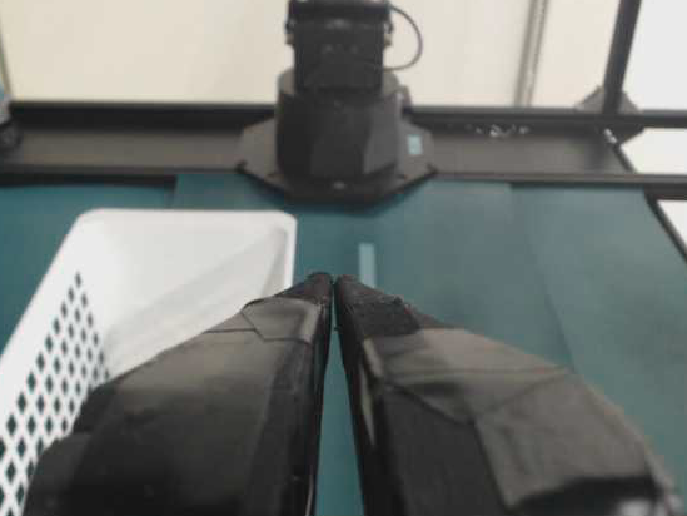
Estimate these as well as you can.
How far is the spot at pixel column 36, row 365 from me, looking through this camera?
41.6cm
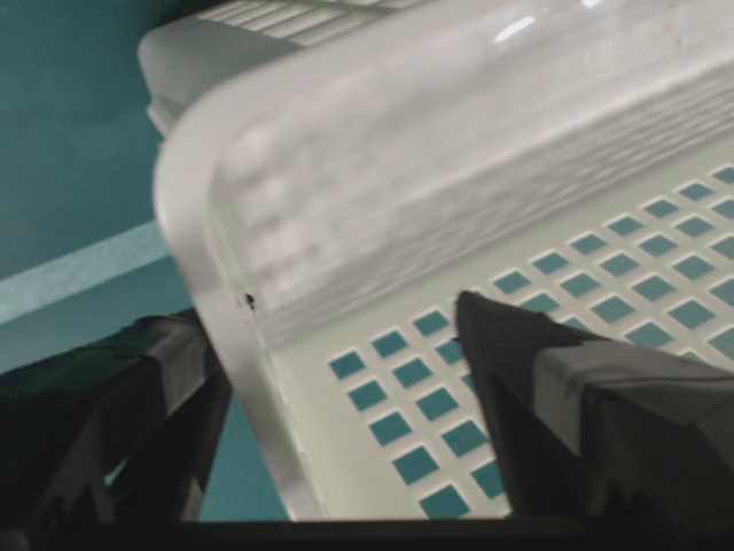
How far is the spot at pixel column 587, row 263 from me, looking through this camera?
24.2cm
